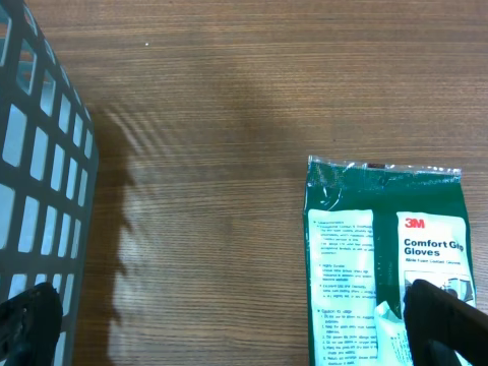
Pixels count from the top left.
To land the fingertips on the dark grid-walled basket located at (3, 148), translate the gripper one hundred one millimetres to the left, twenty-three millimetres up and sixty-five millimetres forward.
